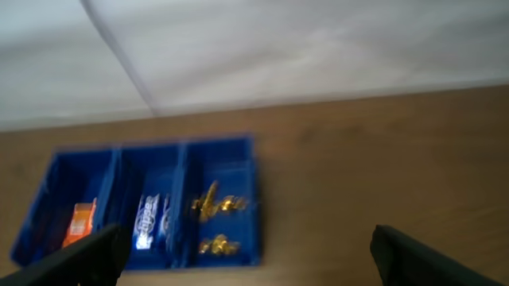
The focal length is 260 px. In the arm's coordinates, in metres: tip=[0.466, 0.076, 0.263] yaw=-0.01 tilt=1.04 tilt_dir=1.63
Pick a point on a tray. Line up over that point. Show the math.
Tray: at (182, 199)
Spot straight below the gripper: (276, 279)
Gap right in the picture: about -0.113 m
Gap up in the picture: about 0.082 m
Picture right, in the arm's axes = (cos(yaw), sin(yaw)) = (cos(-0.01), sin(-0.01)) = (1.000, -0.010)
Picture up, in the arm's axes = (-sin(yaw), cos(yaw)) = (0.010, 1.000)
Move = gap right * picture right + gap up * picture up = -0.113 * (1.000, -0.010) + 0.082 * (0.010, 1.000) = (-0.112, 0.083) m
Target = tip + move = (0.466, 0.076) + (-0.112, 0.083) = (0.354, 0.159) m
Distance to move = sqrt((-0.112)^2 + 0.083^2) = 0.139 m
Lined up to begin with (within 0.02 m)? 0.139 >= 0.02, so no
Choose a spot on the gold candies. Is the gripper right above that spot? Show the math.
Gold candies: at (213, 204)
Spot straight below the gripper: (276, 279)
Gap right in the picture: about -0.094 m
Gap up in the picture: about 0.100 m
Picture right, in the arm's axes = (cos(yaw), sin(yaw)) = (cos(-0.01), sin(-0.01)) = (1.000, -0.010)
Picture up, in the arm's axes = (-sin(yaw), cos(yaw)) = (0.010, 1.000)
Move = gap right * picture right + gap up * picture up = -0.094 * (1.000, -0.010) + 0.100 * (0.010, 1.000) = (-0.093, 0.101) m
Target = tip + move = (0.466, 0.076) + (-0.093, 0.101) = (0.373, 0.177) m
Distance to move = sqrt((-0.093)^2 + 0.101^2) = 0.137 m
Lined up (within 0.02 m)? 0.137 >= 0.02, so no
